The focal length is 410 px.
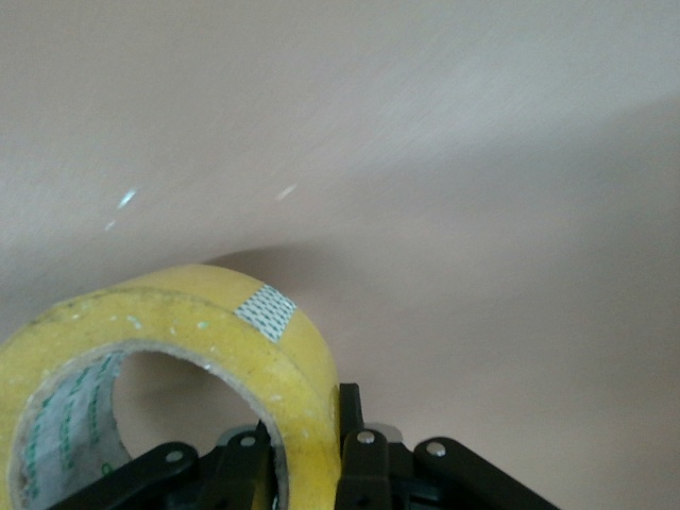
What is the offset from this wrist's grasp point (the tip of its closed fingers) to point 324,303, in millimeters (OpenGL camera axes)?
(3, 39, -21)

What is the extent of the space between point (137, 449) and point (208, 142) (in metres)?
0.146

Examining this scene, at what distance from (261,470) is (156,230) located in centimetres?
10.8

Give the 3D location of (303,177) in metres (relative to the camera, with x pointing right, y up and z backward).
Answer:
(-0.017, 0.034, -0.176)

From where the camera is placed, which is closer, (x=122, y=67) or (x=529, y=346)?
(x=122, y=67)

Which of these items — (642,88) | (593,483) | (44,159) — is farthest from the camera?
(593,483)

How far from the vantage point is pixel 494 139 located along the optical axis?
18.7 cm

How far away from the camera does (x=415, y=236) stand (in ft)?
0.616

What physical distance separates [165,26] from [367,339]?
6.10 inches

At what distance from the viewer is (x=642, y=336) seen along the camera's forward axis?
0.215m

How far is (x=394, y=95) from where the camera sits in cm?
17.7

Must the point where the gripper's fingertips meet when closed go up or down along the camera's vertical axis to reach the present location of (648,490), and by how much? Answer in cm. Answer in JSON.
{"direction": "down", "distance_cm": 7.2}

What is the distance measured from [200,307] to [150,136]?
9.3cm

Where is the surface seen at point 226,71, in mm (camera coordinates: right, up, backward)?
(-47, 75, -165)

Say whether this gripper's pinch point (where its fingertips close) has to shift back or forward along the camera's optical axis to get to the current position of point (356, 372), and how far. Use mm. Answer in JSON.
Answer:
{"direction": "forward", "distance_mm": 28}

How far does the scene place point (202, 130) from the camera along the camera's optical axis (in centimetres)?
16.7

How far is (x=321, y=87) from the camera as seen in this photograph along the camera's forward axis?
17.2 centimetres

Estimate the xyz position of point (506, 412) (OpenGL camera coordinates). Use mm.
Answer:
(83, -80, -208)

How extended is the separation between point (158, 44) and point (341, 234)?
10.5 centimetres

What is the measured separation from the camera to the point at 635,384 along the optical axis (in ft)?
0.718

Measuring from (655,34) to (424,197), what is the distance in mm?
135

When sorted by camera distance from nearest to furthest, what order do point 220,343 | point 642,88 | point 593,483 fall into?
point 220,343 → point 642,88 → point 593,483

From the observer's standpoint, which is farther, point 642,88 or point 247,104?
point 642,88

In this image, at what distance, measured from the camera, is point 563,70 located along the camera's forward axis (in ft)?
0.617

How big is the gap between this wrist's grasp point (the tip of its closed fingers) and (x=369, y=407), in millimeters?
41

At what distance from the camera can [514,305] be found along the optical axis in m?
0.201

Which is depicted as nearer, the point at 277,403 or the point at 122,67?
the point at 277,403
